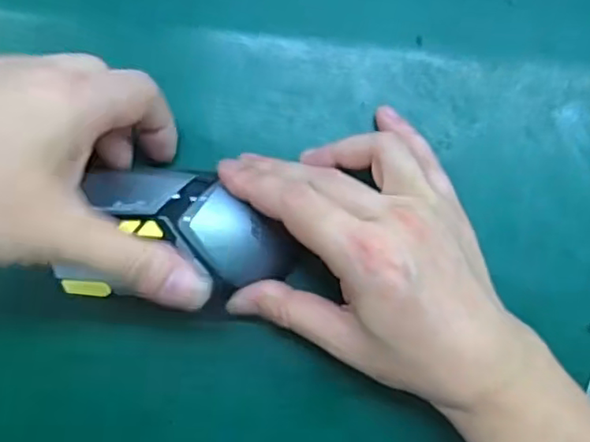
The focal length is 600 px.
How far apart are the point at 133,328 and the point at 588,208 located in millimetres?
259

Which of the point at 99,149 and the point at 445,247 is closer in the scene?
the point at 445,247

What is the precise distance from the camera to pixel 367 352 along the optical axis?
28.5cm

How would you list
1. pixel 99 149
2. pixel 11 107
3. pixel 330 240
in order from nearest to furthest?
pixel 11 107 → pixel 330 240 → pixel 99 149

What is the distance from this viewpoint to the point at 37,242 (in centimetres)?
23.6

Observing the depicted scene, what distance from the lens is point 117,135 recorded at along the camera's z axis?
1.051 feet

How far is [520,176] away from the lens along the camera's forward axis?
325 millimetres

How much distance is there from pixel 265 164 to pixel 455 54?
123 millimetres

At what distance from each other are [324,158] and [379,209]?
4.9 cm

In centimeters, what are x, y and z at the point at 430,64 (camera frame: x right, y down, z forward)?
(7.5, -8.5, 33.1)

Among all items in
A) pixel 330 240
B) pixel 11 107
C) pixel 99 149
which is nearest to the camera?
pixel 11 107

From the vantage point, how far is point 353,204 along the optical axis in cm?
28.0

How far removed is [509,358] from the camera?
0.274 meters

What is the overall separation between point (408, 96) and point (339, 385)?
16.1 cm

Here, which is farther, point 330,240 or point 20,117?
point 330,240

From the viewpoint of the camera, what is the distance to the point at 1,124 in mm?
223

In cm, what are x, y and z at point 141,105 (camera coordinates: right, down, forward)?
(-6.6, -5.0, 28.5)

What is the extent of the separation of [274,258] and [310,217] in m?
0.050

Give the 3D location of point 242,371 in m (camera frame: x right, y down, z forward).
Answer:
(-0.027, 0.081, 0.317)

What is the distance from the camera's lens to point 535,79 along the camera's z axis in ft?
1.080

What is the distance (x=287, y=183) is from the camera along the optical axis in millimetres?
287

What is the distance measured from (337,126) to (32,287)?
176mm

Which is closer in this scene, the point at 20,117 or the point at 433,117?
the point at 20,117
